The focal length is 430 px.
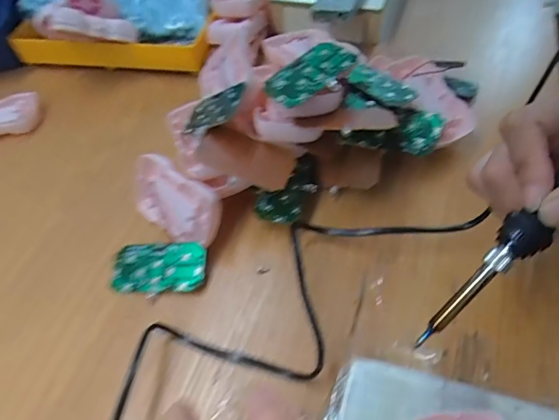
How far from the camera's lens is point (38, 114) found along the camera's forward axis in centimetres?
46.7

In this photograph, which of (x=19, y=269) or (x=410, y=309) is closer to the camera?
(x=410, y=309)

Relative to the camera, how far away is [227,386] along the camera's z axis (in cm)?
27.4

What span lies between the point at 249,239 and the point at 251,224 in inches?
0.46

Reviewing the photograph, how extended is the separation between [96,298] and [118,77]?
0.281 metres

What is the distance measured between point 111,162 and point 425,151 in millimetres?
293

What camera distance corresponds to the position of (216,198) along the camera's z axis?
1.058 feet

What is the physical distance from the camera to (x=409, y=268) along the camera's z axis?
12.44 inches

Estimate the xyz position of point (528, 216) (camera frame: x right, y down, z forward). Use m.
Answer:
(0.123, 0.003, 0.210)

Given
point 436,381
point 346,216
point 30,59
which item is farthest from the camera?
point 30,59

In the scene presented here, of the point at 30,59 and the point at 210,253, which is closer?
the point at 210,253

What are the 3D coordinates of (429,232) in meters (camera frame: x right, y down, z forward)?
(0.111, 0.017, 0.316)

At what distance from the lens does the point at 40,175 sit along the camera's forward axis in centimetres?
41.8

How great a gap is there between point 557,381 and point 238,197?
0.246 meters

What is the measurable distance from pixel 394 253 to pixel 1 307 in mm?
306

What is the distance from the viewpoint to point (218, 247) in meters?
0.335

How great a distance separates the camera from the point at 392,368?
26.6cm

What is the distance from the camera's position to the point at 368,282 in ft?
1.027

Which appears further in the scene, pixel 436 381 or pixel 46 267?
pixel 46 267

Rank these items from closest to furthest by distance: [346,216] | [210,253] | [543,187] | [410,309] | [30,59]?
[543,187] → [410,309] → [210,253] → [346,216] → [30,59]

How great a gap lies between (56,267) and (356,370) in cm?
25.0

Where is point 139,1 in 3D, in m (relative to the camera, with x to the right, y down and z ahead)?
(-0.159, -0.237, 0.483)

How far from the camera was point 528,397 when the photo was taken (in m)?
0.251
